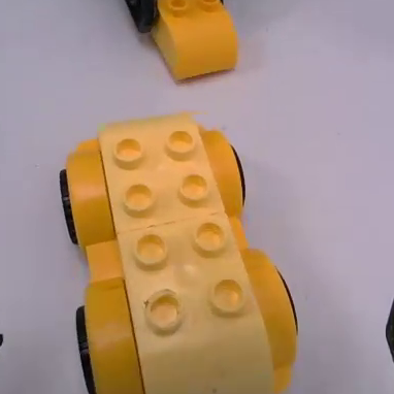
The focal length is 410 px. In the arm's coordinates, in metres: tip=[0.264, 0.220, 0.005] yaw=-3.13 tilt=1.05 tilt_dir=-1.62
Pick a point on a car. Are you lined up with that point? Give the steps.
Car: pixel (173, 267)
Going straight down, the gripper lands at: (189, 322)
Error right in the image ≈ -0.004 m
Error up in the image ≈ 0.014 m
Image right, in the arm's axes = (cos(yaw), sin(yaw)) = (cos(-3.13), sin(-3.13)) = (-1.000, -0.012)
Image up, in the arm's axes = (-sin(yaw), cos(yaw)) = (0.012, -1.000)
Move = error right * image right + error up * image up = -0.004 * (-1.000, -0.012) + 0.014 * (0.012, -1.000) = (0.004, -0.014) m
New position = tip + move = (0.264, 0.220) + (0.004, -0.014) = (0.268, 0.206) m
Length of the move = sqrt(0.004^2 + (-0.014)^2) = 0.015 m
Lined up (within 0.02 m)? 0.015 < 0.02, so yes
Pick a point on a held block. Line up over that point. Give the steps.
Held block: pixel (198, 36)
Going straight down, the gripper lands at: (189, 322)
Error right in the image ≈ 0.007 m
Error up in the image ≈ 0.130 m
Image right, in the arm's axes = (cos(yaw), sin(yaw)) = (cos(-3.13), sin(-3.13)) = (-1.000, -0.012)
Image up, in the arm's axes = (-sin(yaw), cos(yaw)) = (0.012, -1.000)
Move = error right * image right + error up * image up = 0.007 * (-1.000, -0.012) + 0.130 * (0.012, -1.000) = (-0.005, -0.130) m
New position = tip + move = (0.264, 0.220) + (-0.005, -0.130) = (0.259, 0.090) m
Length of the move = sqrt((-0.005)^2 + (-0.130)^2) = 0.130 m
Lined up already (within 0.02 m)? 0.130 >= 0.02, so no
